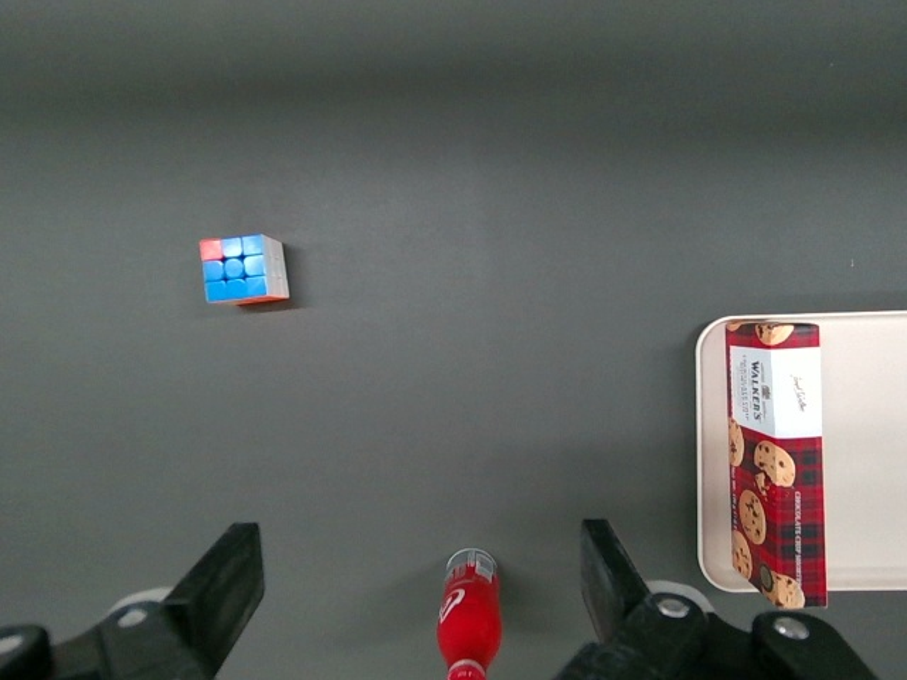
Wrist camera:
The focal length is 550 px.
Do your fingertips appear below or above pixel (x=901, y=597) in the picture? Above
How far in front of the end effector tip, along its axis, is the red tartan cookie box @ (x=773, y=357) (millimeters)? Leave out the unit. 283
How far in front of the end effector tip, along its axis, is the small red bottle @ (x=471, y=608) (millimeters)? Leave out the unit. 227
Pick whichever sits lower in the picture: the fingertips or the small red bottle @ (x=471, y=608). The small red bottle @ (x=471, y=608)
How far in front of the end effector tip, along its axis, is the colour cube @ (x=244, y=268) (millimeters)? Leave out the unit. 335
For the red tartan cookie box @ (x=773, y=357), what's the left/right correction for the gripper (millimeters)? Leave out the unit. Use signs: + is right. 270
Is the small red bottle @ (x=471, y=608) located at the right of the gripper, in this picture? Yep
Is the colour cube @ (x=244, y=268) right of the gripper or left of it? left
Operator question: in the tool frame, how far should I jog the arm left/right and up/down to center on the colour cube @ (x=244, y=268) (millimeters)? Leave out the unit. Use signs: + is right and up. (-173, 68)
